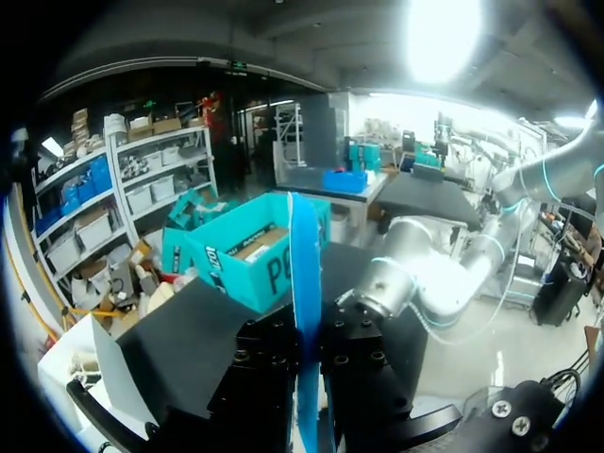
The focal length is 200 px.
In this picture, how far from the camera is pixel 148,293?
It's about 122.5 cm away.

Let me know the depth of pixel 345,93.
About 493.1 cm from the camera.

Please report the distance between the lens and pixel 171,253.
I'd say 141.9 cm.

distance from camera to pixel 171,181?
190.3 cm, roughly.

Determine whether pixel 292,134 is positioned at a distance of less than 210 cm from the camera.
no

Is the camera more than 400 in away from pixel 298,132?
no

